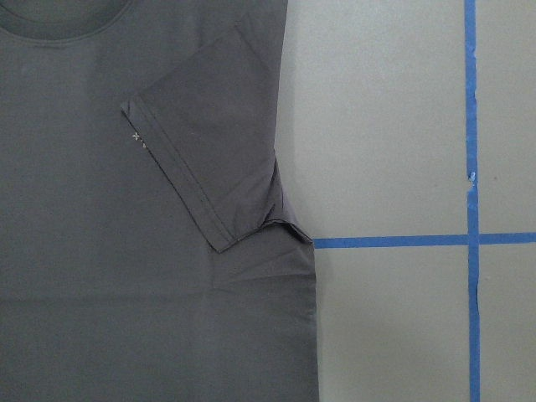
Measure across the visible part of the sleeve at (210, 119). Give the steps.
True span ≈ 19.9 cm
Opposite edges: (203, 46), (224, 250)
Span in the image = √((224 − 203)² + (250 − 46)²) = 205 px
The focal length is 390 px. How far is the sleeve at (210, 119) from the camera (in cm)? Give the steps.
Distance from the camera = focal length × true span / span in the image = 390 × 19.9 / 205 = 37.9 cm
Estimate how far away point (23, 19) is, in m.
0.384
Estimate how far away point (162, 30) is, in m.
0.377
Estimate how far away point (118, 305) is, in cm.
38.5
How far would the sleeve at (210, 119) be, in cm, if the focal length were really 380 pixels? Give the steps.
Distance from the camera = focal length × true span / span in the image = 380 × 19.9 / 205 = 36.9 cm
